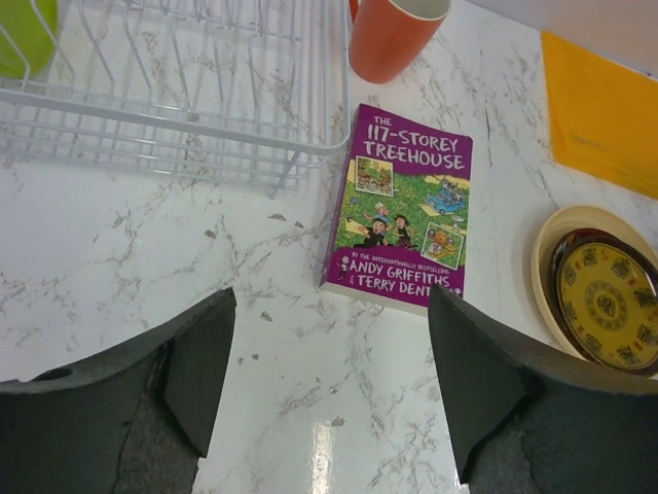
The purple book measures 0.132 meters across.
Measured from the camera, the farther of the lime-green plate and the orange-red mug is the orange-red mug.
Looking at the purple book and the orange mat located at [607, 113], the camera sits closer to the purple book.
